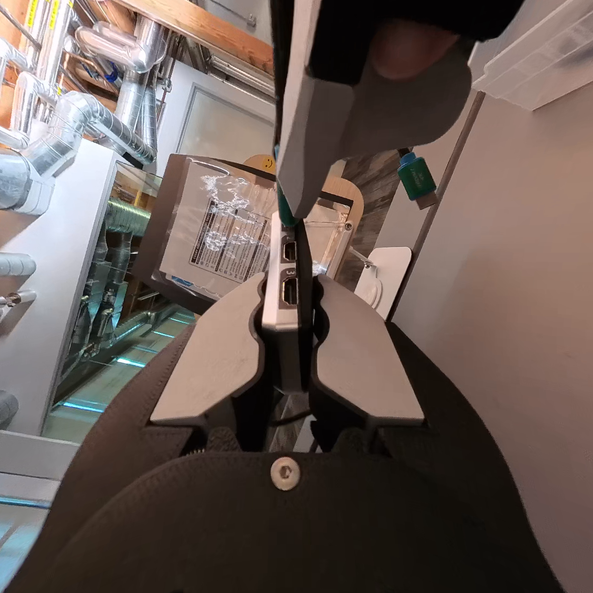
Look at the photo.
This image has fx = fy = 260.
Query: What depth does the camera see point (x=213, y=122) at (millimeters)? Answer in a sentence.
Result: In camera coordinates, point (x=213, y=122) has a depth of 3644 millimeters.
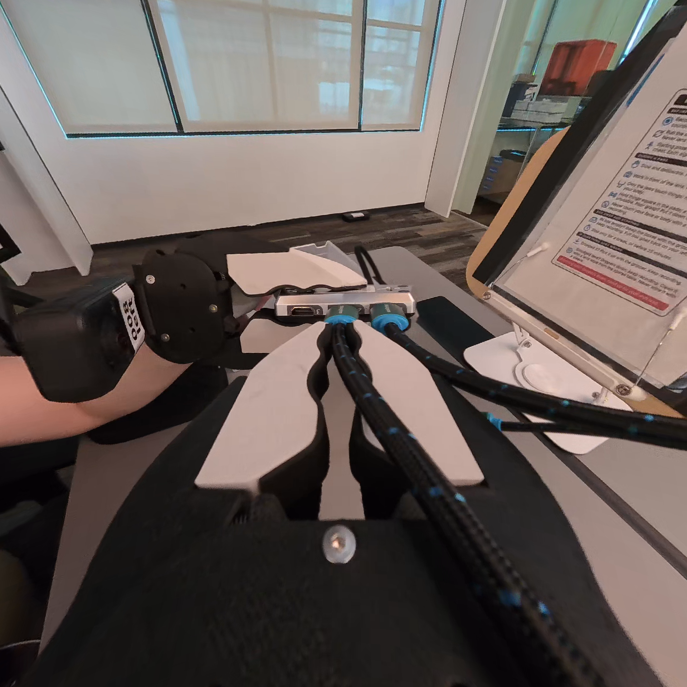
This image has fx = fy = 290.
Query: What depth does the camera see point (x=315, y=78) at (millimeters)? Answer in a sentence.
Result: In camera coordinates, point (x=315, y=78) has a depth of 2366 millimeters.
